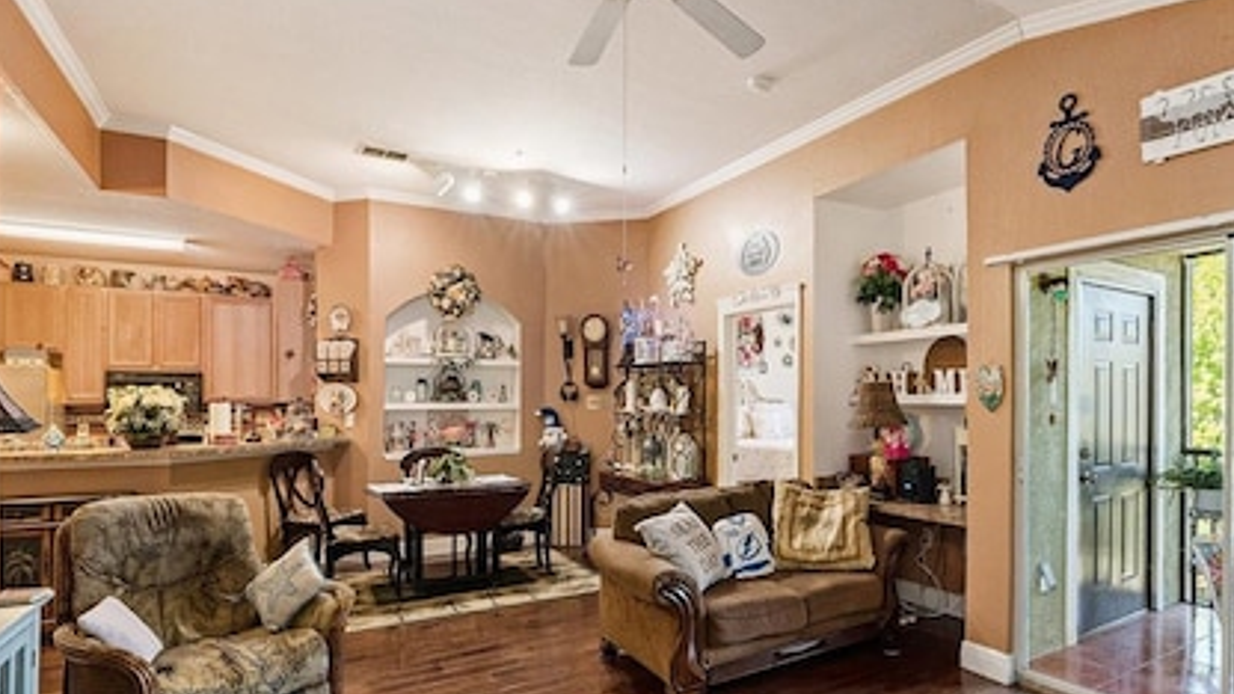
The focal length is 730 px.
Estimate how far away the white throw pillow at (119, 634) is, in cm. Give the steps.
Edge pixels: (88, 608), (158, 657)
Real size ≈ 27.5 cm
Apparent size = √((158 − 88)² + (657 − 608)²) = 85 px
Depth = focal length × real size ÷ apparent size = 730 × 27.5 ÷ 85 = 236.2 cm
